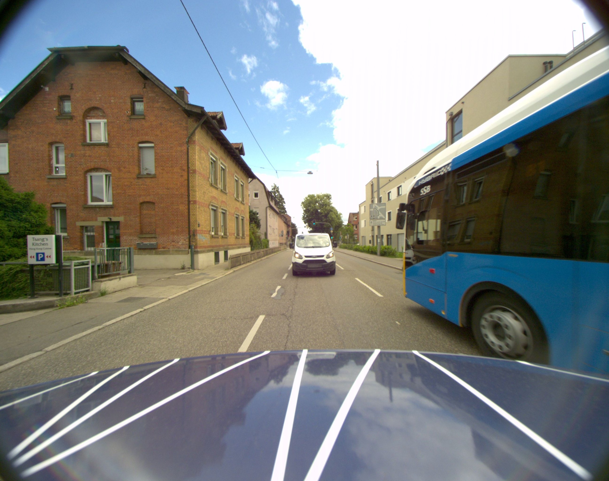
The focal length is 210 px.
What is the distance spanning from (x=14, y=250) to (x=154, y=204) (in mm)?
5851

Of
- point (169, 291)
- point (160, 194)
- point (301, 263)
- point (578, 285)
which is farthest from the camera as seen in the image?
point (160, 194)

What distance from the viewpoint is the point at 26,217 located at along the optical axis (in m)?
6.90

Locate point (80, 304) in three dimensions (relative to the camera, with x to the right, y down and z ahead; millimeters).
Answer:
(-6038, 1634, 5719)

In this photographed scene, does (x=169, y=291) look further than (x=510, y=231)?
Yes

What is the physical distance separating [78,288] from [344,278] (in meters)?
8.74

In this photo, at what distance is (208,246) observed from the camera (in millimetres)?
13244

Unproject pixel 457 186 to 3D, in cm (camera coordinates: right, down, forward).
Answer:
(216, -81, 304)

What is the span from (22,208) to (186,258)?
5.86m

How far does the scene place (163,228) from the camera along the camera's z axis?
11.8m

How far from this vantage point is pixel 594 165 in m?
2.17

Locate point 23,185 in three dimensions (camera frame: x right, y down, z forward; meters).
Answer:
(-15.50, -3.13, 11.74)

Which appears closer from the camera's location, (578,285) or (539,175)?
(578,285)

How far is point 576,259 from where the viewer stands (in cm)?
225

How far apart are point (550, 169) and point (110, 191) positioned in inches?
748

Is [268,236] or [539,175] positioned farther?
[268,236]

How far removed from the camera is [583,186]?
2209mm

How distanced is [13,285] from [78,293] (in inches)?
55.9

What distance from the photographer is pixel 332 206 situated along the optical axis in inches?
2804

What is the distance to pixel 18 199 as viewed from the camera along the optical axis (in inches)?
266

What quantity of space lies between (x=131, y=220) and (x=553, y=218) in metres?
15.5

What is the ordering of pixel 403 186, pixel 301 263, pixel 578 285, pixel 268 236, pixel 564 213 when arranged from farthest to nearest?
pixel 268 236 → pixel 403 186 → pixel 301 263 → pixel 564 213 → pixel 578 285

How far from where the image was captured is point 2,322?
4.80 m
